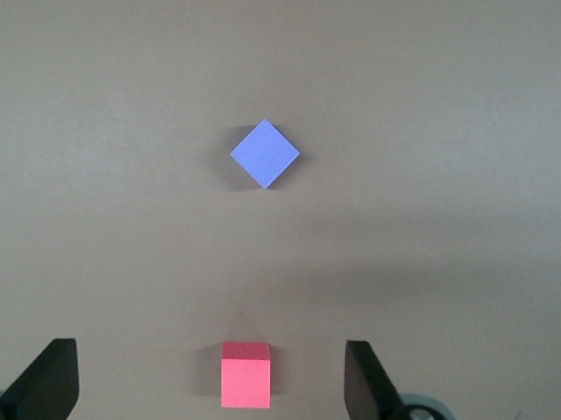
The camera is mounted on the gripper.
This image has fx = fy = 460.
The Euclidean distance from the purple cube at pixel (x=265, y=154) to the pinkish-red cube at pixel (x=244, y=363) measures 256 millimetres.
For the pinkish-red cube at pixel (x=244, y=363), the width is 57 millimetres.
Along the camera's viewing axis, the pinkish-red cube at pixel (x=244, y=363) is 555 millimetres out.
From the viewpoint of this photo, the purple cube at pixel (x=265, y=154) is 548 millimetres away.
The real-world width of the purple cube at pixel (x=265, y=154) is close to 59 millimetres.
